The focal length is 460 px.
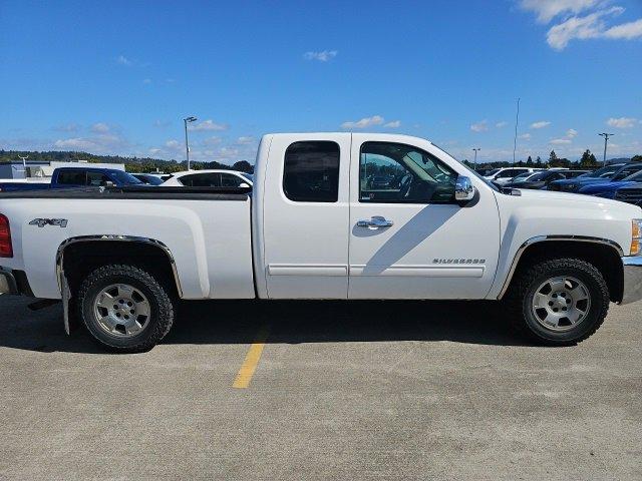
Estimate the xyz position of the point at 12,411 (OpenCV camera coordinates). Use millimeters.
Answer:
(-2164, 1200, 3215)

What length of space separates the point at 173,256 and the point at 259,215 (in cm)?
81

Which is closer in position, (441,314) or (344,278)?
(344,278)

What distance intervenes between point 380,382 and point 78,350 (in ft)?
9.23

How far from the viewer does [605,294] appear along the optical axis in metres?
4.08

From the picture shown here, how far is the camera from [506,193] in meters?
4.18

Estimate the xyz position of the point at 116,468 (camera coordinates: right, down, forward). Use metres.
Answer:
(-1.16, 1.30, 2.61)

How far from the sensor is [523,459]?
2.68 meters

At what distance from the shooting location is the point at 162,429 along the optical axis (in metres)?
2.98

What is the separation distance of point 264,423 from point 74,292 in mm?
2283

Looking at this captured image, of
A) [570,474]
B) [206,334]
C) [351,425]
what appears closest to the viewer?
[570,474]

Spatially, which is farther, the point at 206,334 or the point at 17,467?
the point at 206,334

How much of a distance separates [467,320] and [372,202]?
1.97m

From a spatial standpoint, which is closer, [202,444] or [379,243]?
[202,444]

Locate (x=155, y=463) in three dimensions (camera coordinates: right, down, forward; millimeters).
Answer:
(-956, 1293, 2654)

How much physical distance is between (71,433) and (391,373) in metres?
2.32

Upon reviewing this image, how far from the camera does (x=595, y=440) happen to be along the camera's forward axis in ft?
9.32

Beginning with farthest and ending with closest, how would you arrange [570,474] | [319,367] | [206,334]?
[206,334], [319,367], [570,474]

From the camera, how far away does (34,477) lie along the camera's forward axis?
8.34 ft

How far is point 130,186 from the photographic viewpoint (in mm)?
5375

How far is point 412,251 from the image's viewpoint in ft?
12.9

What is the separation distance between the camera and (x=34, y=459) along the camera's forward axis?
2699 mm

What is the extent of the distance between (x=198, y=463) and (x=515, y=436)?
195 cm
